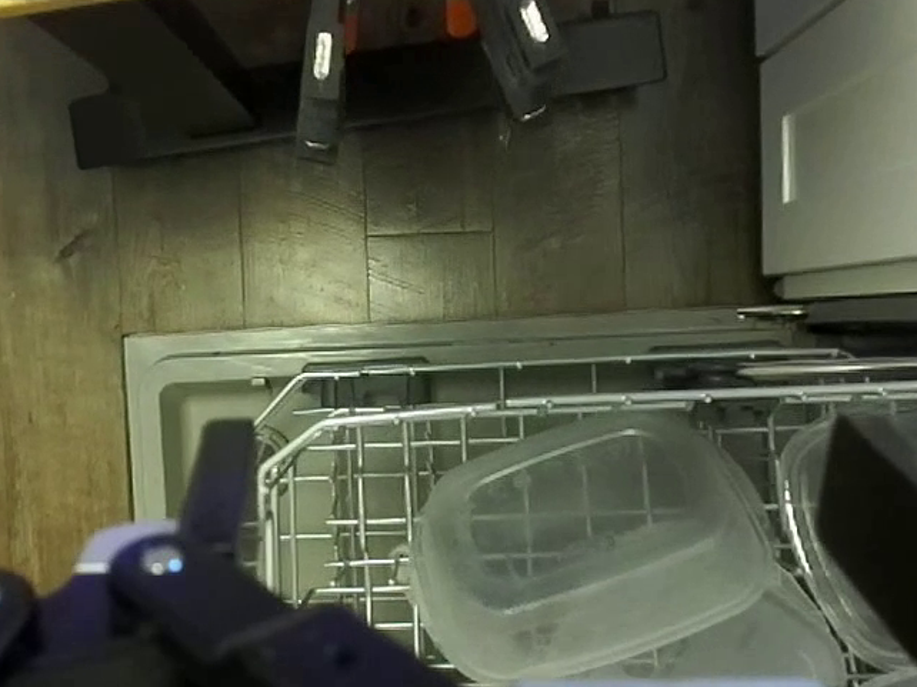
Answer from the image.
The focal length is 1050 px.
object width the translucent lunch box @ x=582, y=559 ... 15.0 centimetres
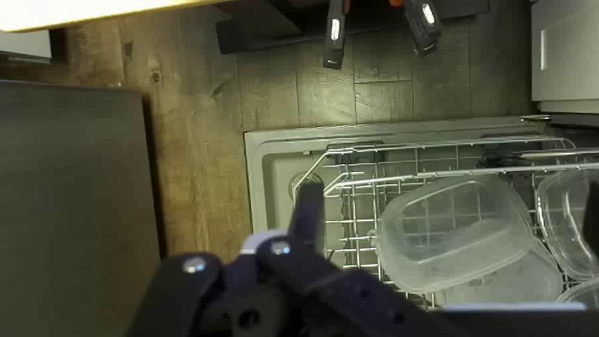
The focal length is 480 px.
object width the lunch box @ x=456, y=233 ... 15.0 centimetres
